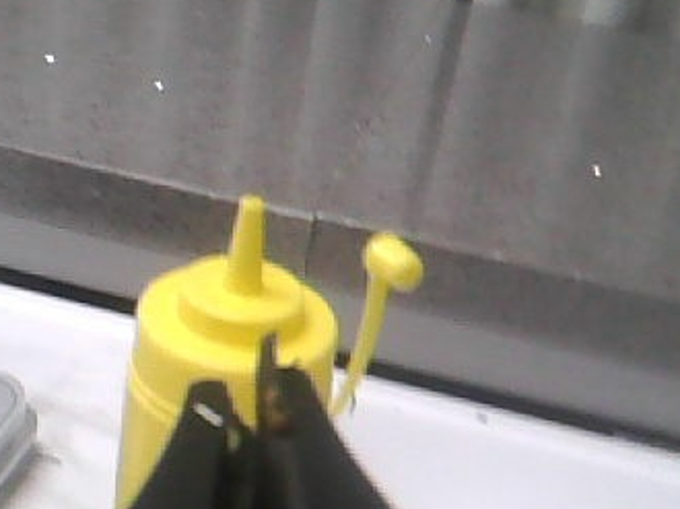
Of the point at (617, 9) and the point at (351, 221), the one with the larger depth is the point at (617, 9).
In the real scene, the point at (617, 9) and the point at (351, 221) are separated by 66.5 centimeters, point to point.
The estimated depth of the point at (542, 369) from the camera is 57.0 centimeters.
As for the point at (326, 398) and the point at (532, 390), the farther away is the point at (532, 390).
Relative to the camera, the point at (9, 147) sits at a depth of 55.8 centimeters.
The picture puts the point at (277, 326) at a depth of 28.9 centimeters.
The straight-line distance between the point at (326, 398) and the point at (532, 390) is 30.0 centimeters.
